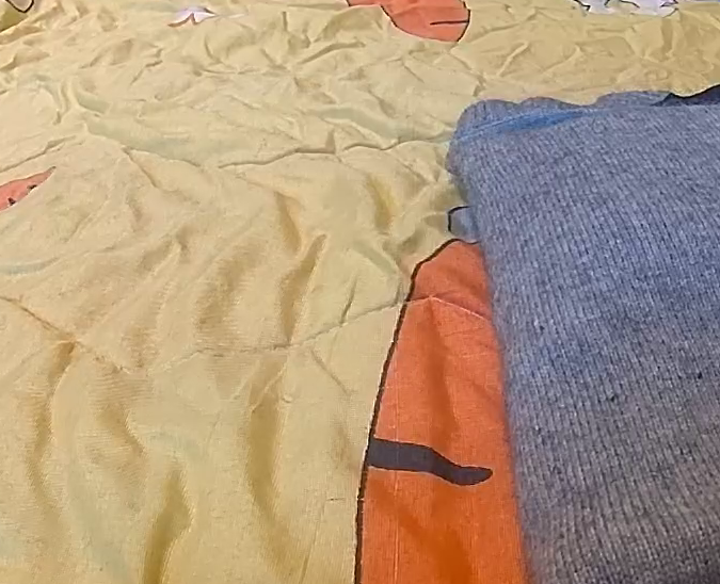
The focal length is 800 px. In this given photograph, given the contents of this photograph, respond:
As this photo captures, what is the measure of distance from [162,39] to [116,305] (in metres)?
0.35

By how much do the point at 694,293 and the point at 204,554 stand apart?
0.12 m

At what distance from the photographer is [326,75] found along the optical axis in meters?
0.45

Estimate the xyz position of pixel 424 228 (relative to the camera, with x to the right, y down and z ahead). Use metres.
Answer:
(0.022, -0.022, 0.274)

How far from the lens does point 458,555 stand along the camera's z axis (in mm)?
153

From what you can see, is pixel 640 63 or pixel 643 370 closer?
pixel 643 370

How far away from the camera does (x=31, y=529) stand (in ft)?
0.53

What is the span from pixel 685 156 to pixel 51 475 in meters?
0.18

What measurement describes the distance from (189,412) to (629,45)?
1.447 ft

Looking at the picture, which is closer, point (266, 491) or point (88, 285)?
point (266, 491)

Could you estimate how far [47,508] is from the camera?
0.550 ft

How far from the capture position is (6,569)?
15.3cm

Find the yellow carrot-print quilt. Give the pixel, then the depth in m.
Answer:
[49, 353], 0.221 m

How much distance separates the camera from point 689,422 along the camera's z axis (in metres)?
0.14

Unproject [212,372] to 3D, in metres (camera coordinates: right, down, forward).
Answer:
(-0.039, 0.021, 0.210)

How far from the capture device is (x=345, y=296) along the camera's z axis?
0.24 meters

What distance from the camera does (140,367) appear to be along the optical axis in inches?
8.39

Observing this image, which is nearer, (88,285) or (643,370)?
(643,370)
